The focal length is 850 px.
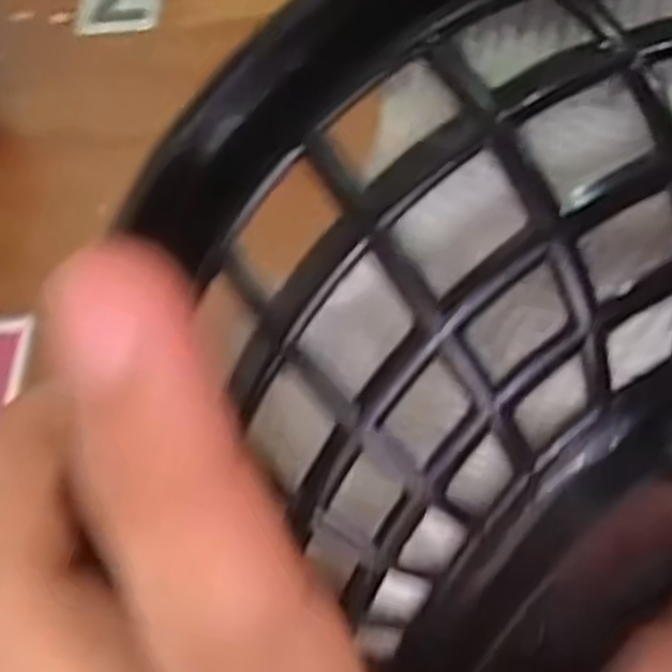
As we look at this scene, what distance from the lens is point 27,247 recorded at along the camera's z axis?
1.346 feet

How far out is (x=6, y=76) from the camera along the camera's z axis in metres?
0.465

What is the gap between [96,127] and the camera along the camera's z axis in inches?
17.81

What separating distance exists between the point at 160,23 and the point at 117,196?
125 millimetres

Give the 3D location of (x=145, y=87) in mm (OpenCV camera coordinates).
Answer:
(-102, -134, 462)

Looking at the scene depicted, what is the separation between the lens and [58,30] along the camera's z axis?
0.486m

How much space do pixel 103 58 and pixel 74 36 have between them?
0.026 metres

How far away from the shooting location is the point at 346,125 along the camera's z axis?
86 mm

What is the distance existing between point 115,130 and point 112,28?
74 millimetres

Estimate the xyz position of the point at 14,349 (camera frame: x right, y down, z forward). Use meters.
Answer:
(-0.142, 0.006, 0.385)

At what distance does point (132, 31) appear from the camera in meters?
0.479

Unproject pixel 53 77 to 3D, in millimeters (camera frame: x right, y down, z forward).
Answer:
(-154, -141, 469)

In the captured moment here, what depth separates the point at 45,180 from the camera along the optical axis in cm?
43.5

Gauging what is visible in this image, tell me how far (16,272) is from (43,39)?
159mm

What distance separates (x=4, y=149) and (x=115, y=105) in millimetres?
60

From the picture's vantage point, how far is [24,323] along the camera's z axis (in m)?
0.390

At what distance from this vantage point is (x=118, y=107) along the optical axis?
458mm

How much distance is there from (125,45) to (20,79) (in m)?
0.059
